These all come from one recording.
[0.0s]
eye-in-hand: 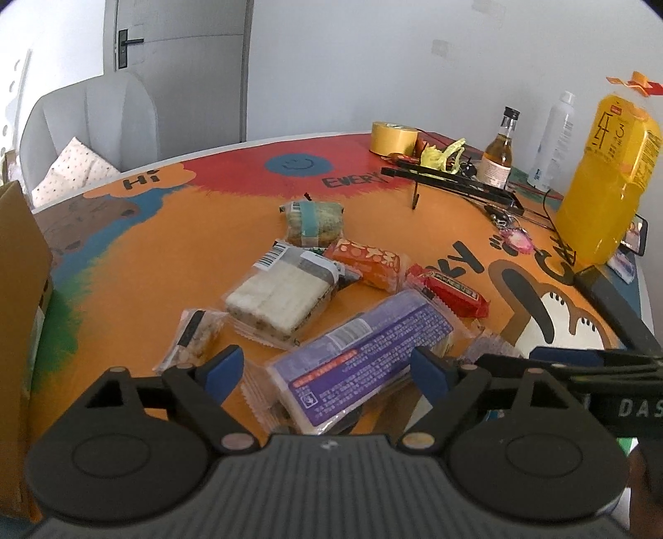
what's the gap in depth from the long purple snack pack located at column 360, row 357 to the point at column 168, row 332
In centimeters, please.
2.8 centimetres
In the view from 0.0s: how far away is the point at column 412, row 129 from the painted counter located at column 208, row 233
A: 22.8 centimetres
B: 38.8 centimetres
B
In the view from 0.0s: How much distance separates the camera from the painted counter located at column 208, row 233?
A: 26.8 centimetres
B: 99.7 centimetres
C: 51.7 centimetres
A
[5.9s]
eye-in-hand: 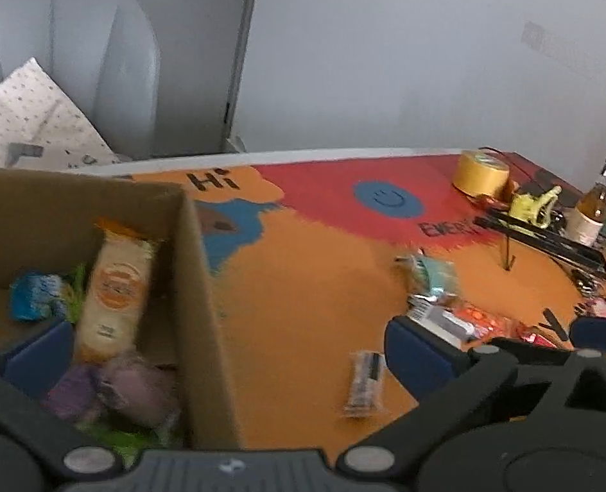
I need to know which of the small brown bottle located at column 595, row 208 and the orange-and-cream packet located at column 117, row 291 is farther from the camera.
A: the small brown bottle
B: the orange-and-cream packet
A
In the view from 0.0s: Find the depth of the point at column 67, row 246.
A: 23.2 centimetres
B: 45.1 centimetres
A
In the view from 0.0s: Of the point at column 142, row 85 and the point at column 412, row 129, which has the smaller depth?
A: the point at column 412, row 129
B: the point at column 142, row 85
A
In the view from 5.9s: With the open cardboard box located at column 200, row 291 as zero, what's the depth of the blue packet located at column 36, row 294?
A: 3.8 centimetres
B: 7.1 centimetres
A
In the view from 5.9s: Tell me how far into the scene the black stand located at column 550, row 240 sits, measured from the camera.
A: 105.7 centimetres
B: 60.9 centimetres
B
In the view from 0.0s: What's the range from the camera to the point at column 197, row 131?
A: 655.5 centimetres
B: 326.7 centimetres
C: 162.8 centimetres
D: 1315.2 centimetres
C
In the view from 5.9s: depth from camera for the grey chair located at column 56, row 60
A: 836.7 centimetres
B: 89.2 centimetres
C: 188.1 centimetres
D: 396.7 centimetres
B
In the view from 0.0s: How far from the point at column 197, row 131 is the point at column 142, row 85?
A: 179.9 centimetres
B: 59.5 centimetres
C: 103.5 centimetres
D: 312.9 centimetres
C
